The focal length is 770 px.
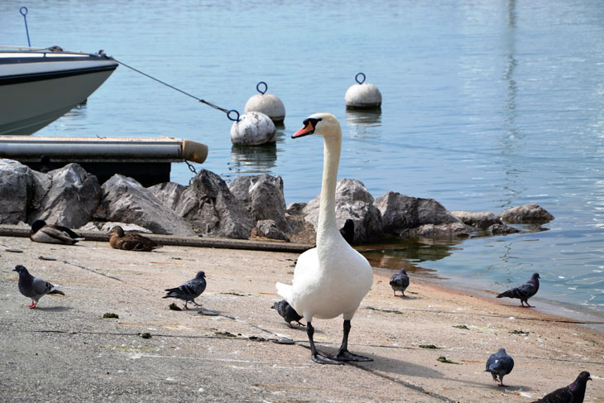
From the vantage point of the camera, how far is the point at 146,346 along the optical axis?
6.19 m

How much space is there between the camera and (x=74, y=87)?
2288cm

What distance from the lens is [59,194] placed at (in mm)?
13727

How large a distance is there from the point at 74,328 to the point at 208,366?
137 centimetres

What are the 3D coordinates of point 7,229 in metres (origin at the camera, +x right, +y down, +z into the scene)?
(-4.40, 0.42, 11.48)

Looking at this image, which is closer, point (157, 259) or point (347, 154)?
point (157, 259)

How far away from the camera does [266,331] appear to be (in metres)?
7.30

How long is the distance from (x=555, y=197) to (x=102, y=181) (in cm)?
1122

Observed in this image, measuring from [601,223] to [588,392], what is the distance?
36.3ft

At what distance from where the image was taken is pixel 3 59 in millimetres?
20344

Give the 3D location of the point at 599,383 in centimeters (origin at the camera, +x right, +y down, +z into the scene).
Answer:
(283, 173, 729)

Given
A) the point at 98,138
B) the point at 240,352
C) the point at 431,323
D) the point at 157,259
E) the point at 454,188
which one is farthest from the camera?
the point at 454,188

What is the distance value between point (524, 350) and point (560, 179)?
14101 mm

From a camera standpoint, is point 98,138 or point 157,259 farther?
point 98,138

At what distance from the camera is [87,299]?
7.68 meters

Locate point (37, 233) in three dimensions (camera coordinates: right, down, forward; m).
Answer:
(-3.79, 0.46, 11.00)

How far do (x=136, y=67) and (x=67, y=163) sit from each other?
32.9 meters

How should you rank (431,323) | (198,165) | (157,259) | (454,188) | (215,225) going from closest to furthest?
(431,323) < (157,259) < (215,225) < (454,188) < (198,165)

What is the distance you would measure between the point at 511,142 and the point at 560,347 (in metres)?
18.8

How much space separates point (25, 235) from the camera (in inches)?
451

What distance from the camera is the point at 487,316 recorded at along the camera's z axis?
10281 millimetres

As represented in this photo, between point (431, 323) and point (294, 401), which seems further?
point (431, 323)

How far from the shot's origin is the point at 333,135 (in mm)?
6676
